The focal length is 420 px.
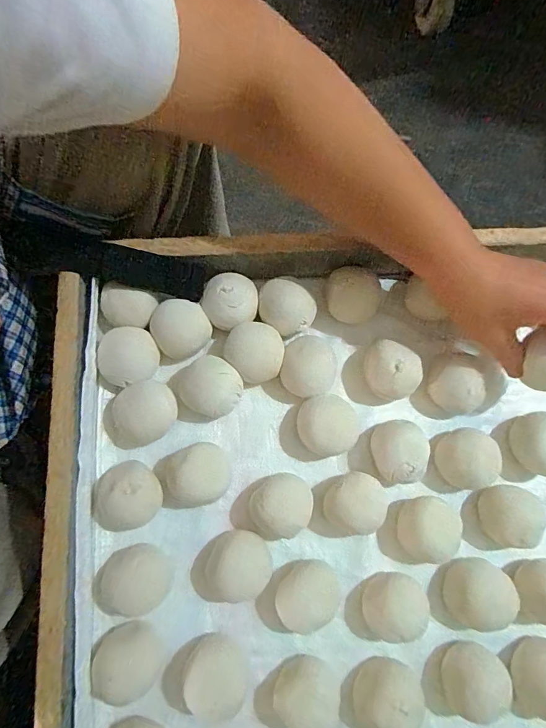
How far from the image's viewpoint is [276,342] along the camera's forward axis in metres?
0.389

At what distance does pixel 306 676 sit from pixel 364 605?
0.073 metres

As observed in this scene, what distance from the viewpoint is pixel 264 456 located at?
393 millimetres

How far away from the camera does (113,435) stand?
377 mm

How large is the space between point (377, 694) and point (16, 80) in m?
0.462

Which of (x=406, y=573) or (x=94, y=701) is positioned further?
(x=406, y=573)

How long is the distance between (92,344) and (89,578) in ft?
0.642

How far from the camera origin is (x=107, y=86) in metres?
0.204

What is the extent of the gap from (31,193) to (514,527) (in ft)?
1.633

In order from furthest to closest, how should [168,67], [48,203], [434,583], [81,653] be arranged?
[434,583] > [48,203] > [81,653] > [168,67]

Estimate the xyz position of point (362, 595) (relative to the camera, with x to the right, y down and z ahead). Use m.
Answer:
(0.077, 0.203, 0.362)

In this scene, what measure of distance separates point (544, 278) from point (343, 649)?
0.350 m

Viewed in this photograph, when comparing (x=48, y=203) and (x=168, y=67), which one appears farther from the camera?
(x=48, y=203)

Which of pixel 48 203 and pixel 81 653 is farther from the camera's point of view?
pixel 48 203

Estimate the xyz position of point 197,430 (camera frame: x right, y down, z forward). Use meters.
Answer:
(-0.074, 0.065, 0.399)

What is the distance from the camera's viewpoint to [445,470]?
0.385 meters

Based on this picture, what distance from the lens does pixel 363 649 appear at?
0.369 m

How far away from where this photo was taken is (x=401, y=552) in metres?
0.378

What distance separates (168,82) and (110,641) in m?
0.397

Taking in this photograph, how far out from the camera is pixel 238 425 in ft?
1.315

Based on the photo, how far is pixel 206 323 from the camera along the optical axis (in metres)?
0.387

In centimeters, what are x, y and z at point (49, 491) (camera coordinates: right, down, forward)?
(-17.5, 10.0, 31.6)

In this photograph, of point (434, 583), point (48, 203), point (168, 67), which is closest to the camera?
point (168, 67)
